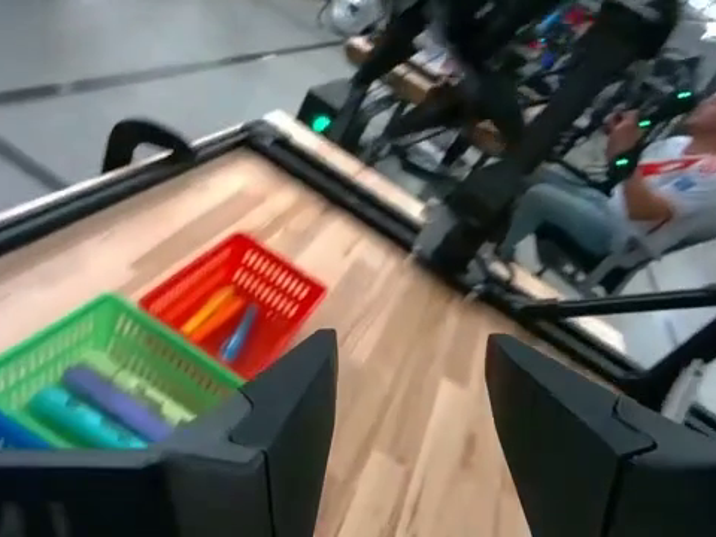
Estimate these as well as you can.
depth excess of the surface at (397, 84) over the surface at (137, 272) - 3.8 ft
depth excess of the surface at (100, 27) over the surface at (628, 188) - 3.4 ft
depth excess of the surface at (76, 169) over the surface at (595, 399) - 5.7 ft
the surface at (603, 300) depth estimate - 2.2 ft
point-to-point distance the surface at (76, 169)–the surface at (595, 399) - 6.8 ft
